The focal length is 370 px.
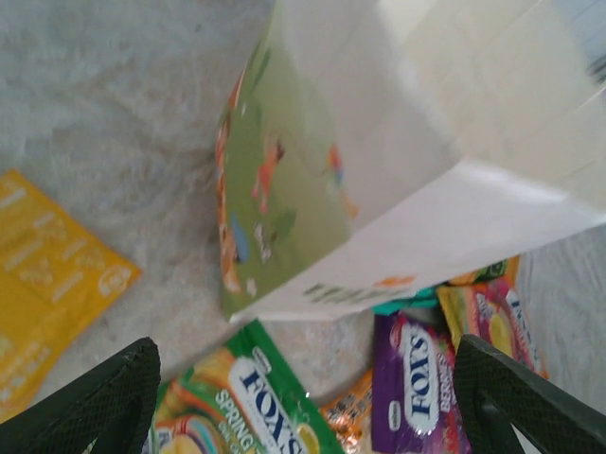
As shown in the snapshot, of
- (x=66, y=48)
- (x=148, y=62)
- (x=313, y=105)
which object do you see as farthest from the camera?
(x=148, y=62)

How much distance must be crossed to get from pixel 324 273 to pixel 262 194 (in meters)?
0.061

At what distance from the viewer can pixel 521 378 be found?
0.069 m

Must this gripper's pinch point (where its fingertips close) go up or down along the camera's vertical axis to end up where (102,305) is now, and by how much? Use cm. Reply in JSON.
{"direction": "down", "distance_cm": 2.4}

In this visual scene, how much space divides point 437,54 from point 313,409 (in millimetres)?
300

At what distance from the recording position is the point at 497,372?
7.5 centimetres

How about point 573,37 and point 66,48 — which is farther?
point 66,48

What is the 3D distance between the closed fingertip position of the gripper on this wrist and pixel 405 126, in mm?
81

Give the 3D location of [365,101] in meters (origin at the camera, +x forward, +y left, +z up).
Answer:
(0.139, -0.024, 0.048)

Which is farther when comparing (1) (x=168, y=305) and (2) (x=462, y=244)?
(1) (x=168, y=305)

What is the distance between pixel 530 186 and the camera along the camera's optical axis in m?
0.126

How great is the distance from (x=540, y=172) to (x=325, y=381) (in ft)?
0.818

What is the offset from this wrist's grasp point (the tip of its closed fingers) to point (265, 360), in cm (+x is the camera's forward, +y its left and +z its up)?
(21.9, 3.2, -7.9)

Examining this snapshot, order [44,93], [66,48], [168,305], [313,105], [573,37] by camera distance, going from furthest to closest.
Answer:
1. [66,48]
2. [44,93]
3. [168,305]
4. [573,37]
5. [313,105]

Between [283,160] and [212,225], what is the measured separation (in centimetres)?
17.9

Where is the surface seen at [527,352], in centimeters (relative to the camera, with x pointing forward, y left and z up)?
(42.7, -26.2, -14.4)

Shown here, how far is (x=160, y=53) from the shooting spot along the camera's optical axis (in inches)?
15.98

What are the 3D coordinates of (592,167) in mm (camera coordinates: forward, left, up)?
(187, -148, 31)

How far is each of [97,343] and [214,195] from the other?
0.165 m

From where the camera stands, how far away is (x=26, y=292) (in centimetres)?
24.7

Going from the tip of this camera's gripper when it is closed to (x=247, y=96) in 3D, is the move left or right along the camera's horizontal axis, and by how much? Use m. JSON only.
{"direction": "left", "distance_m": 0.037}

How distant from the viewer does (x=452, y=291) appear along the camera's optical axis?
40.3cm

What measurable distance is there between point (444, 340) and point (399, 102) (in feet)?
1.095

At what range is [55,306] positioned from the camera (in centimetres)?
25.2

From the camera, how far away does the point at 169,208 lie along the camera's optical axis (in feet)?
1.129

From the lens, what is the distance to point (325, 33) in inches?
6.17

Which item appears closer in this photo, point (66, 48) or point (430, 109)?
point (430, 109)
